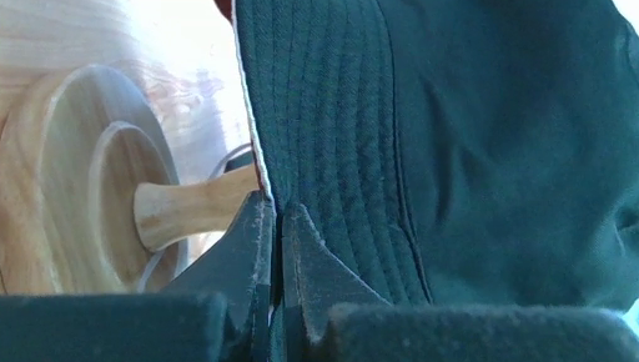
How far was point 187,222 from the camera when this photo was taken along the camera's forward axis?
0.252 m

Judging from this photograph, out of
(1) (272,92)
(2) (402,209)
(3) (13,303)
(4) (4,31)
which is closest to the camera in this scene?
(3) (13,303)

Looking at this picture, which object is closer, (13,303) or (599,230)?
(13,303)

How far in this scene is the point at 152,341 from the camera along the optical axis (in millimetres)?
33

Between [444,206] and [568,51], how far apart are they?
7.2cm

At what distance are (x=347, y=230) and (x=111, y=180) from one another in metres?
0.125

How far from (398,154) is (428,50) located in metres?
0.042

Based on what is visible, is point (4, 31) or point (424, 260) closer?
point (424, 260)

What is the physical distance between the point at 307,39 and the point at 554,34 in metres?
0.092

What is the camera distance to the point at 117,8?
0.334 m

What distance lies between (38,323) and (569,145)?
191mm

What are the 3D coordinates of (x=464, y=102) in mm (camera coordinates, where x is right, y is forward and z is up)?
(51, 193, 28)

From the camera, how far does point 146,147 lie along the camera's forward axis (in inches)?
10.90

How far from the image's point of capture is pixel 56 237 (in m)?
0.194

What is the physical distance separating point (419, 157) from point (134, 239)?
0.141 m

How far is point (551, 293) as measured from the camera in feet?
0.643

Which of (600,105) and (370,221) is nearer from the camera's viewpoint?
(370,221)

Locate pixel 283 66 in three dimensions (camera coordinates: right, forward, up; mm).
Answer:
(-11, 160, 34)

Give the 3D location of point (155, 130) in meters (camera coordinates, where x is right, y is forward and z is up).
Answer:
(-0.093, 0.299, 0.029)

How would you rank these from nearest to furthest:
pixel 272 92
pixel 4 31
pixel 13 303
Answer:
pixel 13 303
pixel 272 92
pixel 4 31

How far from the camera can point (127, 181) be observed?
9.86 inches

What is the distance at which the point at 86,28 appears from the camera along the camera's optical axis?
28.7 cm

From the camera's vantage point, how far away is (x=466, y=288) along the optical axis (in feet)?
0.614
